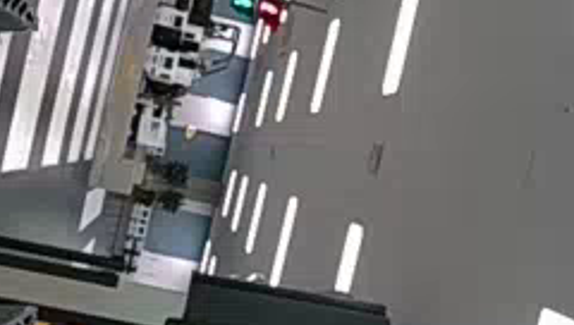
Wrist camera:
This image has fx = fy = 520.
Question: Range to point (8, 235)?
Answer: 3.2 m

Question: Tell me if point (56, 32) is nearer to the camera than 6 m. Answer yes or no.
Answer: yes

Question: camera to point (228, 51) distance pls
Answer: 10.5 m

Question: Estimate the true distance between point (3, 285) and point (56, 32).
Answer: 1.8 m

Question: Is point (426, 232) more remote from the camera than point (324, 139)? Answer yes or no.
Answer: no

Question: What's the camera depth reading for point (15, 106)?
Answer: 2.8 m

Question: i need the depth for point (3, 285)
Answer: 2.2 m

